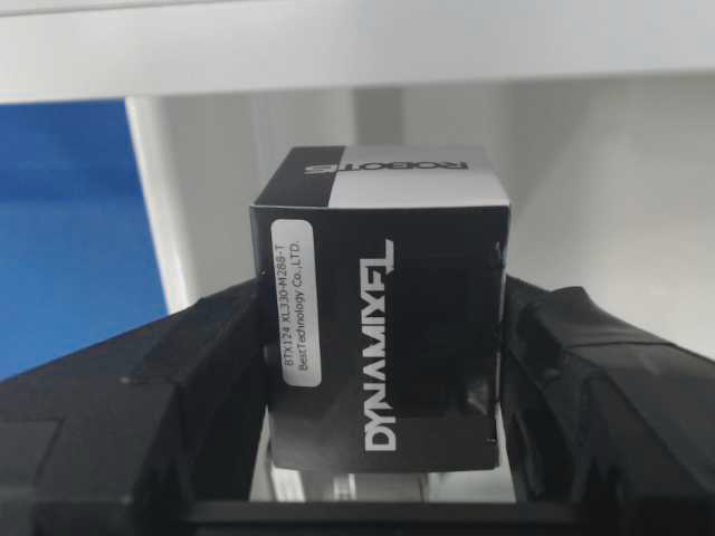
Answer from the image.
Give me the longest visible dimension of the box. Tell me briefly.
It comes to about 7.0 centimetres.
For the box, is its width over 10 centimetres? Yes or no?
No.
